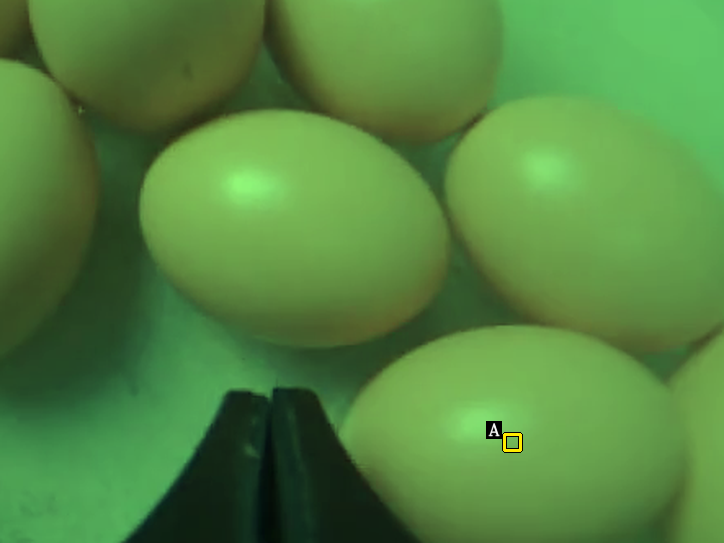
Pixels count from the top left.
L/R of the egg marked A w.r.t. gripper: right
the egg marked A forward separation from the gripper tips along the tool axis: 6 mm
